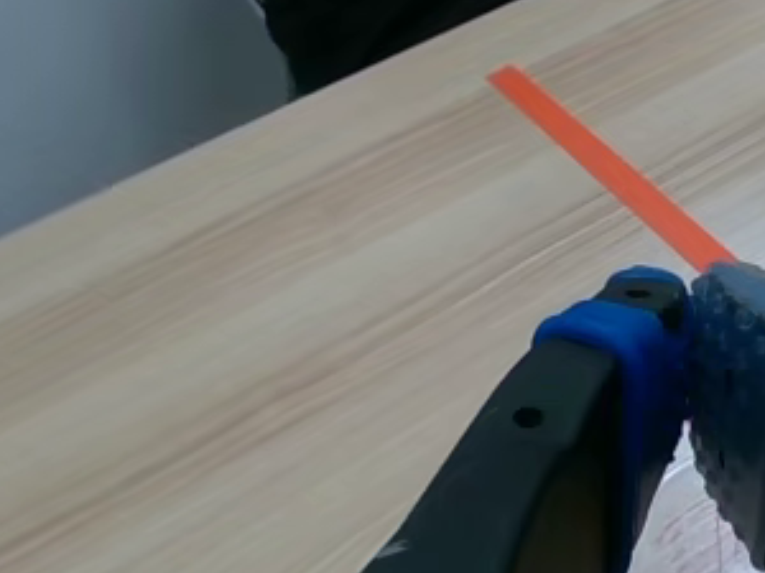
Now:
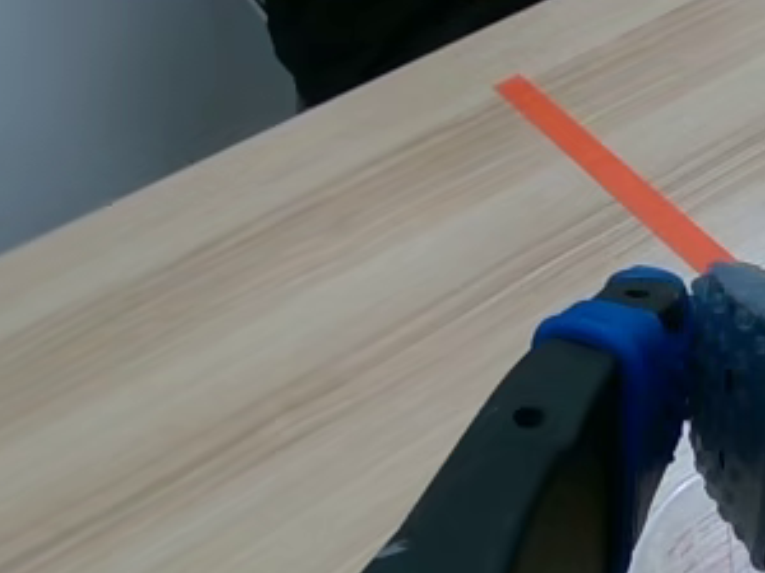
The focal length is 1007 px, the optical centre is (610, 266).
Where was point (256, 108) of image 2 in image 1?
[248, 97]
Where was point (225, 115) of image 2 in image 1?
[217, 105]
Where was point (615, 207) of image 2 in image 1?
[607, 197]
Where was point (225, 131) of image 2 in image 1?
[217, 120]
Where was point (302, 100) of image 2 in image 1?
[295, 88]
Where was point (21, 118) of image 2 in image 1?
[12, 106]
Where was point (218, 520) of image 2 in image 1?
[209, 507]
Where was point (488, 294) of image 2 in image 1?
[480, 283]
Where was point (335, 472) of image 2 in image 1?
[326, 459]
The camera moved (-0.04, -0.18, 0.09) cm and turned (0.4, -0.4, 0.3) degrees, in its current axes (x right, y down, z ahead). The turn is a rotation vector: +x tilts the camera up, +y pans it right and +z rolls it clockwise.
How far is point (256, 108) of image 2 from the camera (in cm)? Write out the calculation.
Same point in image 1: (248, 97)
Lens distortion: small
Corrected for the turn = (248, 97) rotated by (-0.4, 0.4, -0.3) degrees = (255, 107)
Disparity in x = 255 - 256 = -1 px, too small to triangulate
Depth by eye ≈ 118.1 cm
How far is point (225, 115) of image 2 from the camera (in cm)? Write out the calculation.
Same point in image 1: (217, 105)
Lens distortion: small
Corrected for the turn = (217, 105) rotated by (-0.4, 0.4, -0.3) degrees = (225, 115)
Disparity in x = 225 - 225 = 0 px, too small to triangulate
Depth by eye ≈ 113.4 cm
